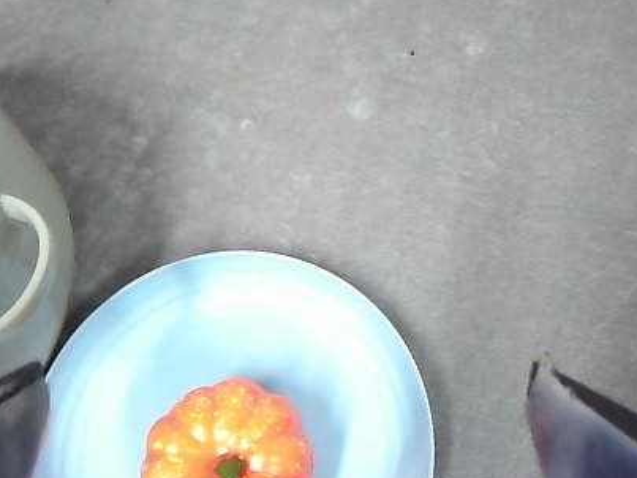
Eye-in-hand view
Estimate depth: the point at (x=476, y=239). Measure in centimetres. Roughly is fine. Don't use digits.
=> Forty-one centimetres.
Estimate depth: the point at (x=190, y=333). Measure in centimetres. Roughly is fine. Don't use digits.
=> Thirty-nine centimetres.
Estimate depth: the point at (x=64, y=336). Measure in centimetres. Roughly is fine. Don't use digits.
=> Forty centimetres.
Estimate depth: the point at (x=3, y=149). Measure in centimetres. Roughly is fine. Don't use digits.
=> Thirty-one centimetres.
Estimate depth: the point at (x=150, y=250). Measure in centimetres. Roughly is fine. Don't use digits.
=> Forty-two centimetres.
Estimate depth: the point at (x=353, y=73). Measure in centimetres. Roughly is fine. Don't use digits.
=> Forty-seven centimetres.
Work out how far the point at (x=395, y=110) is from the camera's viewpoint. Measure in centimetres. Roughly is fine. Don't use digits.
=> Forty-six centimetres.
